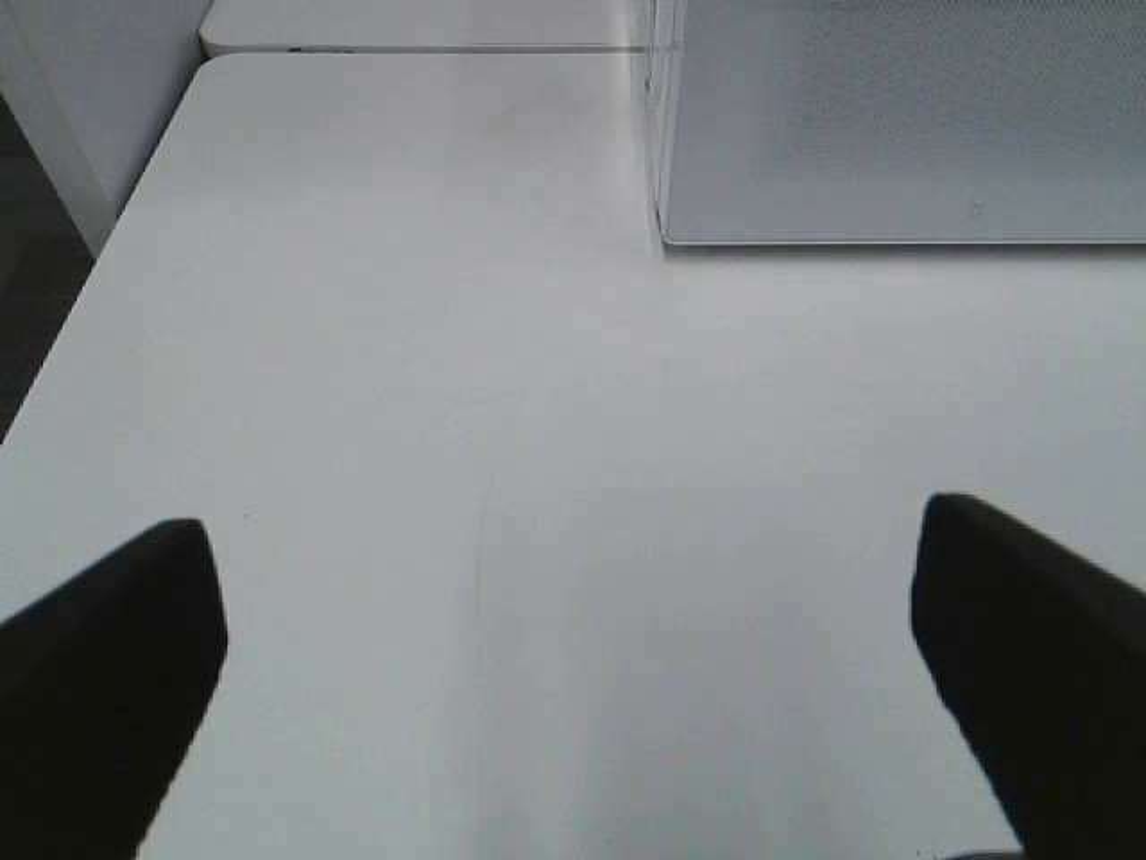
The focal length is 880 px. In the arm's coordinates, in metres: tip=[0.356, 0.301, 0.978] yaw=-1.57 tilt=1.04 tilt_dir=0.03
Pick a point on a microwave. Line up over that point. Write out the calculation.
Microwave: at (896, 126)
Spot straight below the gripper: below the picture
Error right in the picture ~ 0.166 m
Error up in the picture ~ 0.346 m
Picture right, in the arm's axes = (cos(yaw), sin(yaw)) = (cos(-1.57), sin(-1.57)) = (0.001, -1.000)
Picture up, in the arm's axes = (-sin(yaw), cos(yaw)) = (1.000, 0.001)
Move = error right * picture right + error up * picture up = 0.166 * (0.001, -1.000) + 0.346 * (1.000, 0.001) = (0.346, -0.166) m
Target = tip + move = (0.356, 0.301) + (0.346, -0.166) = (0.702, 0.135) m
Length of the move = sqrt(0.346**2 + (-0.166)**2) = 0.384 m
Lined up to begin with (within 0.02 m)? 0.384 >= 0.02, so no
